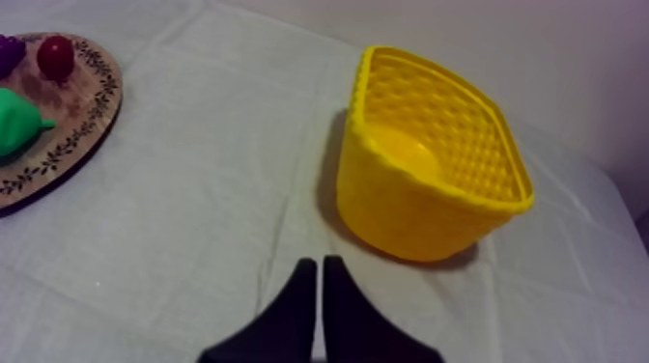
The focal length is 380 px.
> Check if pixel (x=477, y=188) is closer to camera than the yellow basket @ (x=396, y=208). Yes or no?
No.
